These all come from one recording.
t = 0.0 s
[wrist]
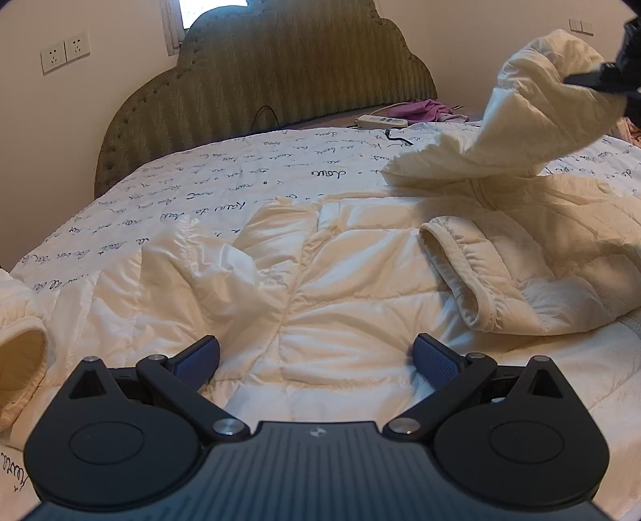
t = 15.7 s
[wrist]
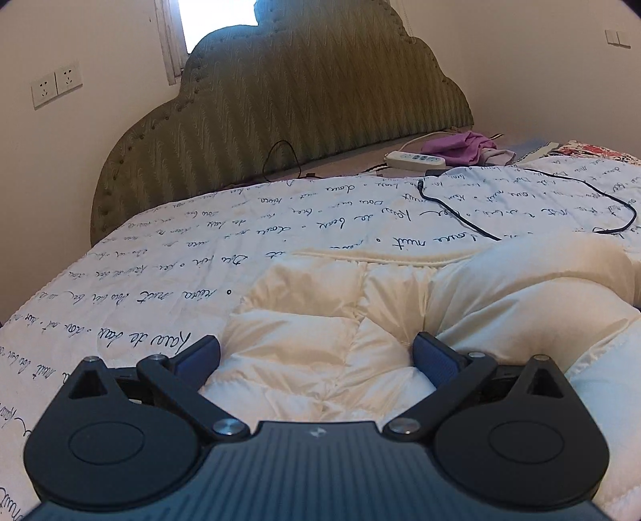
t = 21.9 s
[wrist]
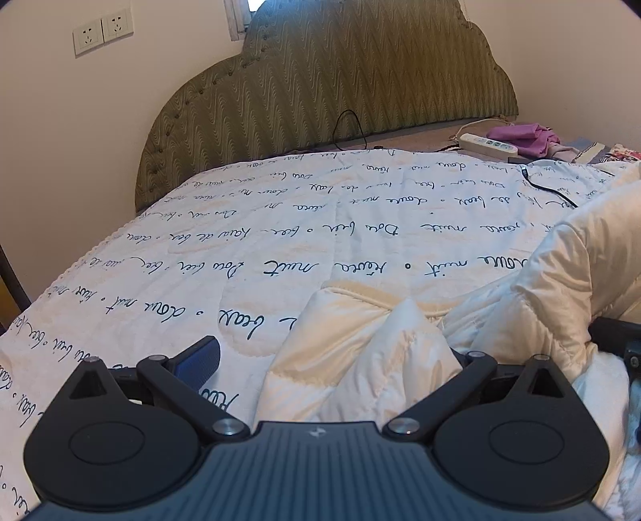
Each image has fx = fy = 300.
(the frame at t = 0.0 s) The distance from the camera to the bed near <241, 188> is 15.0 inches.
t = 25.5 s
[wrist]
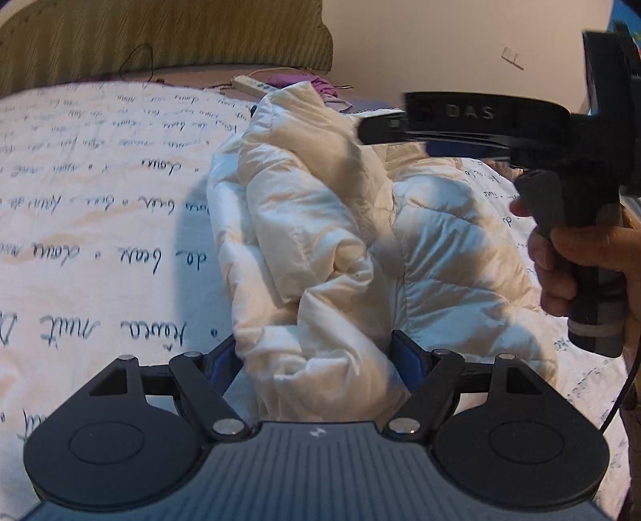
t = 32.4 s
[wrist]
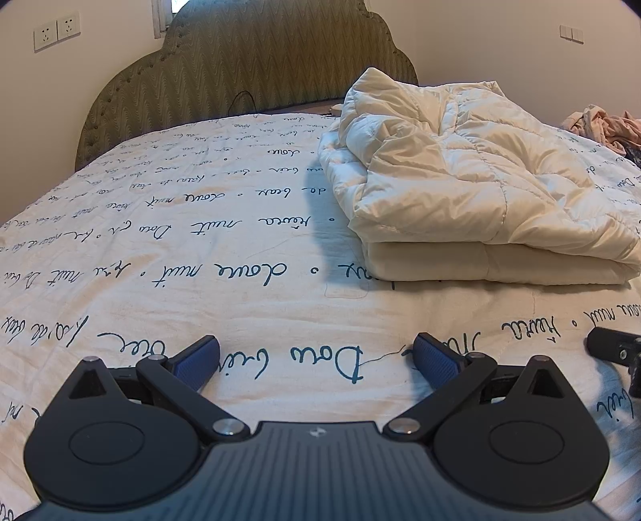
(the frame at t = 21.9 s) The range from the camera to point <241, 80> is 26.2 inches.
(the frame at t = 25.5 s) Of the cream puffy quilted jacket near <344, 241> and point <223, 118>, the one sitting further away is point <223, 118>.
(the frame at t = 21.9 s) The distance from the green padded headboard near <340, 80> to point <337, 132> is 6.9 inches.
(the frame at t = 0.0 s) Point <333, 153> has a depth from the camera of 18.2 inches.
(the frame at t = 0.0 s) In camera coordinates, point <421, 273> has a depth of 6.7 inches.
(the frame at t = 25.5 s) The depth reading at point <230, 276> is 5.6 inches.
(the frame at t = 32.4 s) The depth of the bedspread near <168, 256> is 8.1 inches.
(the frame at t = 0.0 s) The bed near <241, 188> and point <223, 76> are 30.0 inches apart.
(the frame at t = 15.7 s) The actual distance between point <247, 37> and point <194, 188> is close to 21.2 inches.
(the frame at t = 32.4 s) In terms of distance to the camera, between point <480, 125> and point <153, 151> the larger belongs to point <153, 151>.
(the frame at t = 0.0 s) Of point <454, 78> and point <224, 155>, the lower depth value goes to point <224, 155>.
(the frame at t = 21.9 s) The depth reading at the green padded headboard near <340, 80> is 31.6 inches.
